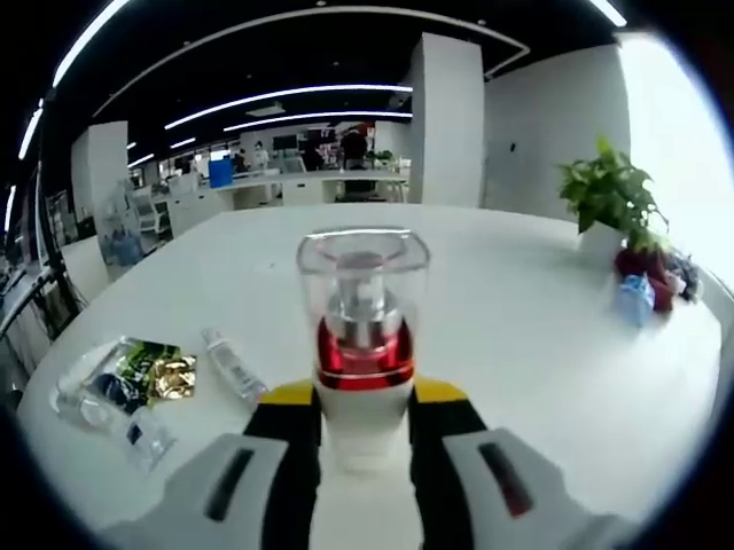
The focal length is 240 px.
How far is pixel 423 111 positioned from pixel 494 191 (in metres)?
1.464

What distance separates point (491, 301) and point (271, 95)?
5.279 metres

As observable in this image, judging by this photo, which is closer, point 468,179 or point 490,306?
point 490,306

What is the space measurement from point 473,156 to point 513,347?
260.0 centimetres

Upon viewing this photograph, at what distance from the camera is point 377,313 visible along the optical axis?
0.070 meters

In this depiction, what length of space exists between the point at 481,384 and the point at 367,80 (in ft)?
16.751

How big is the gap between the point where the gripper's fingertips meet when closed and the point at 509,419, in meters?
0.143

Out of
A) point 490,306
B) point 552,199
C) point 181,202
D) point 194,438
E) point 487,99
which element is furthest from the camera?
point 487,99

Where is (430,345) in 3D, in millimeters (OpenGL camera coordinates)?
(73, -81, -254)

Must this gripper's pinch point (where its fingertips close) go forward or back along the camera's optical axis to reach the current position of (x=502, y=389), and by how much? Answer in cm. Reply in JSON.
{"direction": "forward", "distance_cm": 6.1}

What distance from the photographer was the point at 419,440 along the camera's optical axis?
0.218 feet

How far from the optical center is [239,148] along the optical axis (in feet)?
15.318

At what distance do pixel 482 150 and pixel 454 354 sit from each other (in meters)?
2.690

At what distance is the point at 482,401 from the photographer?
0.180m

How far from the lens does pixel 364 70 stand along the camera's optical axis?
3188 mm

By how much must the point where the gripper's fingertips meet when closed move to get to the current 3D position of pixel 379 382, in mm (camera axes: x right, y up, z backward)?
(-7, 19, 53)

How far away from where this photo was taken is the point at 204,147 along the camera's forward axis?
4.258m

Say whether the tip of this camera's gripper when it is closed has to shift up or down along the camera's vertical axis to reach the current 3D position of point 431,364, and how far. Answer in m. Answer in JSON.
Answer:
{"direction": "down", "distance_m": 0.039}

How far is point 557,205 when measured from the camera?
5.647 ft

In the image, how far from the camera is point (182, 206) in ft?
6.798

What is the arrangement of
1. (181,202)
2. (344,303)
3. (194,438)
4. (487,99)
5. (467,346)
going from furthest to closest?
(487,99)
(181,202)
(467,346)
(194,438)
(344,303)

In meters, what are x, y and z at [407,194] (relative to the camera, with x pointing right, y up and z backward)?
(0.532, 0.992, -2.864)

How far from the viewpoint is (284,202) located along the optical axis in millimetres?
2147

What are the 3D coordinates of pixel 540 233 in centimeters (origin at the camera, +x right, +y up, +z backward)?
(63.2, 14.5, -68.8)

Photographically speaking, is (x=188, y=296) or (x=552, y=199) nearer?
(x=188, y=296)

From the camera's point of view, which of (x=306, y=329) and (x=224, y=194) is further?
(x=224, y=194)

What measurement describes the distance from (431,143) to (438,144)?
0.252ft
